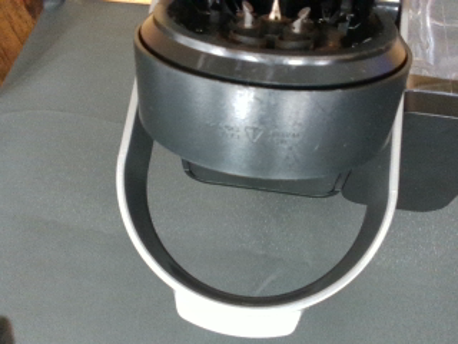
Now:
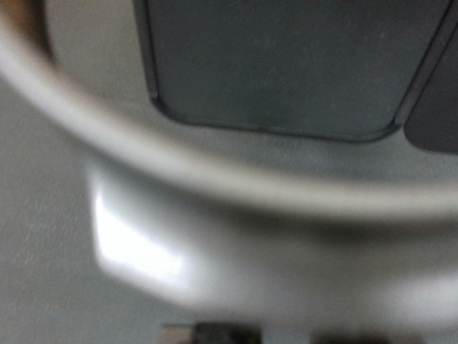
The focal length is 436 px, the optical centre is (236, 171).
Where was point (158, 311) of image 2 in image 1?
hidden
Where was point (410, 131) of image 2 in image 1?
[345, 193]
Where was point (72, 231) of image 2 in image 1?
hidden
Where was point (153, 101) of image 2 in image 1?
[186, 172]
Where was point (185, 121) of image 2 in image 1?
[206, 182]
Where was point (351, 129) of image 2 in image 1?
[309, 191]
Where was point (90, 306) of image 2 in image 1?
[146, 287]
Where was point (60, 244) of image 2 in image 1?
[124, 245]
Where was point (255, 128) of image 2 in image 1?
[250, 187]
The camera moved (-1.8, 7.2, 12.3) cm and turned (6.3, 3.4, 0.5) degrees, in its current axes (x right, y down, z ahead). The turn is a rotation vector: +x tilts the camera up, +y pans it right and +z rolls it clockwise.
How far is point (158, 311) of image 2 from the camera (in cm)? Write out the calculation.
In image 1: hidden, so can't triangulate
Depth ~ 26.1 cm
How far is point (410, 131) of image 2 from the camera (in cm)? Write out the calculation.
In image 1: (345, 193)
Lens distortion: small
Corrected for the turn = (345, 193) rotated by (-6.3, -3.4, -0.5) degrees = (319, 240)
Shift in y = 240 - 131 = 109 px
Pixels from centre = 240 - 171 = 69 px
Depth = (focal length * move down - pixels from centre * move ahead) / shift = (436 * 7.2 - 69 * 12.3) / 109 = (3139.2 - 848.7) / 109 = 2290.5 / 109 = 21.0 cm
